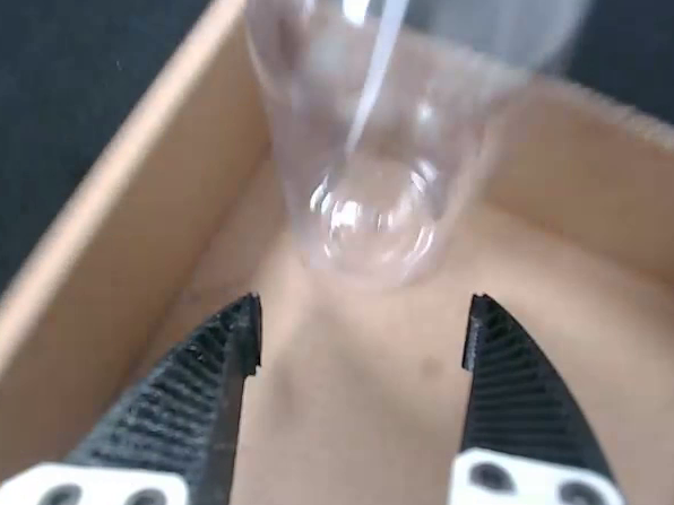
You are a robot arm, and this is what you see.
Along the camera's viewing axis, the leaning bottle seen at x=373, y=206 is 6.5 in out.
In camera coordinates, pixel x=49, y=277 has a depth of 3.8 in.
Between pixel x=65, y=238 and pixel x=45, y=130, the one closer to the camera is pixel x=65, y=238.
Measured from the camera, pixel x=2, y=124 is 7.1 in away.
The actual distance between the leaning bottle seen at x=373, y=206 and pixel x=45, y=130 is close to 4.7 in.
From the look of it, pixel x=155, y=344 is 5.9 in from the camera.
From the lens, pixel x=152, y=259 is about 4.9 in away.
The distance from the camera to pixel x=655, y=61 is 7.2 in.
